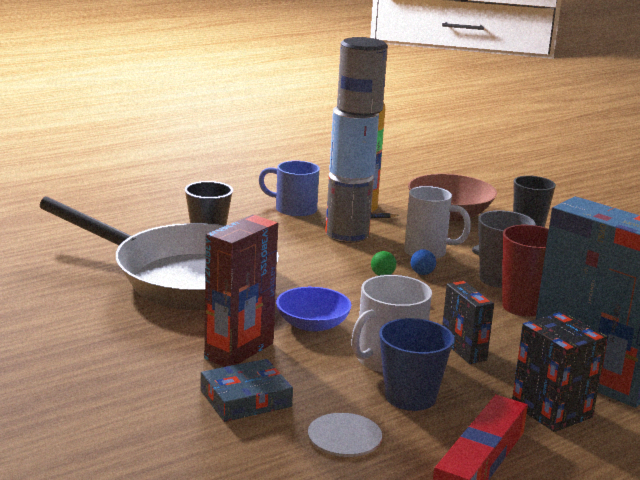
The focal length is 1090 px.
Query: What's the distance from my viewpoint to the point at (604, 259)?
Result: About 1.3 metres from the camera.
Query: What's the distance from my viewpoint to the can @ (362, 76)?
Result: About 1.7 metres from the camera.
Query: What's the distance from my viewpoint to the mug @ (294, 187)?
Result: About 1.9 metres from the camera.
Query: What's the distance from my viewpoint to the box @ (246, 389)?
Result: About 1.3 metres from the camera.
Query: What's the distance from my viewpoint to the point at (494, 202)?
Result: About 2.0 metres from the camera.
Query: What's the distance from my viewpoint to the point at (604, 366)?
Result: About 1.4 metres from the camera.
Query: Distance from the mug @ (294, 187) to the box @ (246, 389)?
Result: 0.6 metres or so.
